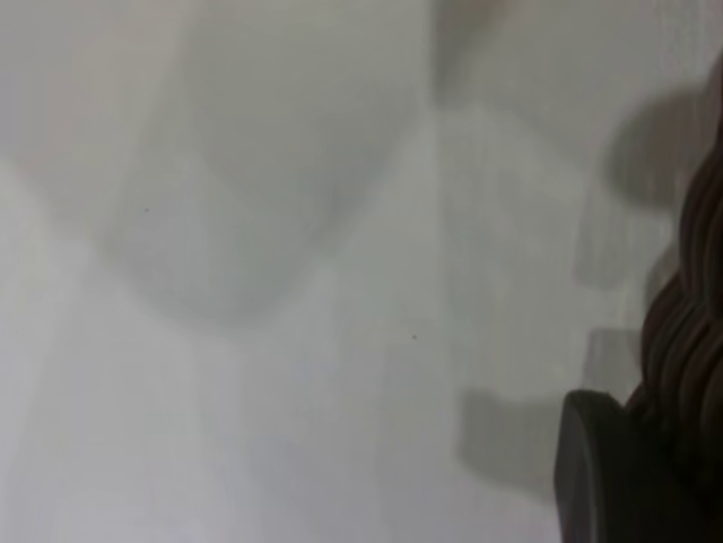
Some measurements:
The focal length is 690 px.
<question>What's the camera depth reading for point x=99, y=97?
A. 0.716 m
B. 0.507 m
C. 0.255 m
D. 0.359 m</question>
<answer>C</answer>
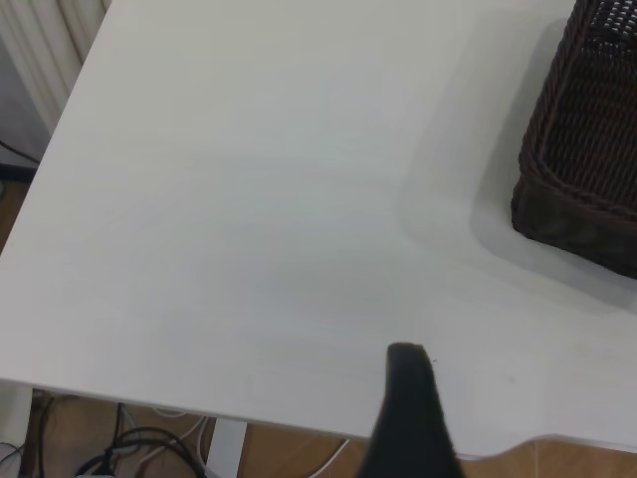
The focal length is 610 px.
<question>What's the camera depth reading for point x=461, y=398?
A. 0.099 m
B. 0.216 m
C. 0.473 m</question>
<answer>C</answer>
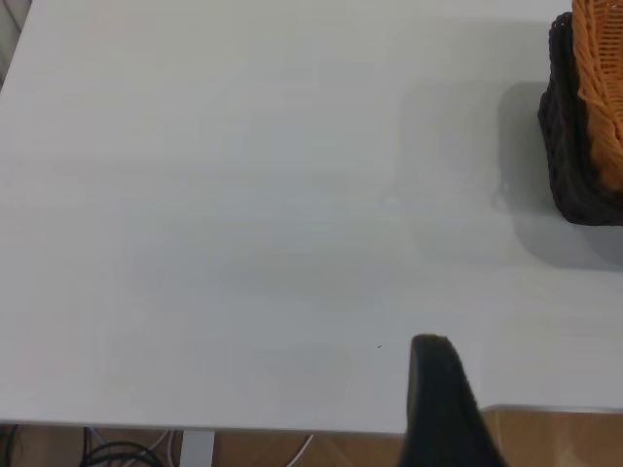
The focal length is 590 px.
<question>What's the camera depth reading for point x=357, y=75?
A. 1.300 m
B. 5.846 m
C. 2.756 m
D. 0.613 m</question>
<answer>D</answer>
